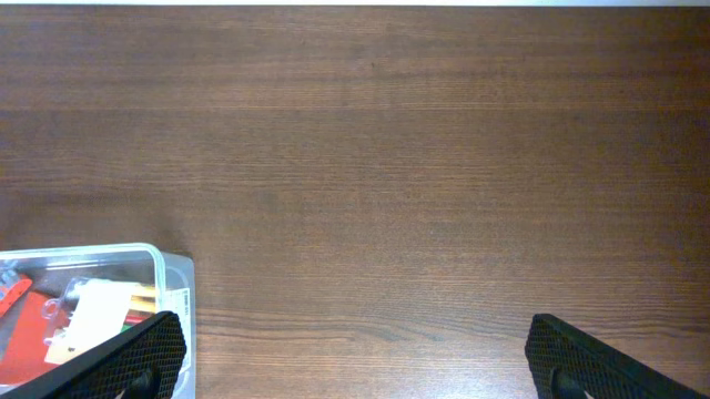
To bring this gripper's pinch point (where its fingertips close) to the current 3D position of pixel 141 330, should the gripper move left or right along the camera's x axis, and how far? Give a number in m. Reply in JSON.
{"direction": "left", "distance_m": 0.046}

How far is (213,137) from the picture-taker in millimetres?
446

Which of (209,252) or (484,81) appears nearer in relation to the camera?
(209,252)

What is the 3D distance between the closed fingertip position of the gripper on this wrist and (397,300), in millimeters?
332

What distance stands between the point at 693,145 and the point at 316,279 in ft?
1.64

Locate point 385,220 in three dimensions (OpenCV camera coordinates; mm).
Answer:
(40, 26, 429)

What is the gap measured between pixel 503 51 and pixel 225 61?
36.3cm

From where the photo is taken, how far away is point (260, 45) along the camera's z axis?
0.47 metres

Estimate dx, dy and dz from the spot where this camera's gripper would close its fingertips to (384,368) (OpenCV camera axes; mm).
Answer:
(36, 154, 304)

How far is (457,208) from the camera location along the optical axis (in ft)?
1.42

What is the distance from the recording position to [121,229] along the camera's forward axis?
424 millimetres

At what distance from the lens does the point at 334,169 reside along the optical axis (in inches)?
17.32

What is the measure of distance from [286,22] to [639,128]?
0.48 meters

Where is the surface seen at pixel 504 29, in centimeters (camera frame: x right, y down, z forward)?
(20.4, -22.6, 47.8)

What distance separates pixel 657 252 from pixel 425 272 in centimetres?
28.0

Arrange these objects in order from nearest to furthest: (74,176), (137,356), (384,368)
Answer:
(137,356), (384,368), (74,176)

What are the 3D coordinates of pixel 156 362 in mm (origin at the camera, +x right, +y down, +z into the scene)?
(-45, 38, 83)

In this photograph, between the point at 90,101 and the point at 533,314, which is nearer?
the point at 533,314

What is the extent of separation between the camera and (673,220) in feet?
1.42

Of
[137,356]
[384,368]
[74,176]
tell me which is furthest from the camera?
[74,176]

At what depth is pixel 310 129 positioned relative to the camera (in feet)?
1.47

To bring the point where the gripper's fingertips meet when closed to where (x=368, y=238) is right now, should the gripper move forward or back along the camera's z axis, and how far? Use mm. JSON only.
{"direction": "forward", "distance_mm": 330}

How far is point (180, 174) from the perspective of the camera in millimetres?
437

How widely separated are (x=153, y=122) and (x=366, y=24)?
0.30 meters

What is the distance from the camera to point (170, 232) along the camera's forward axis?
16.69 inches

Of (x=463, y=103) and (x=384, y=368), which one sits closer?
(x=384, y=368)

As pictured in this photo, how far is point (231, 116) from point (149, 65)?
0.433 feet
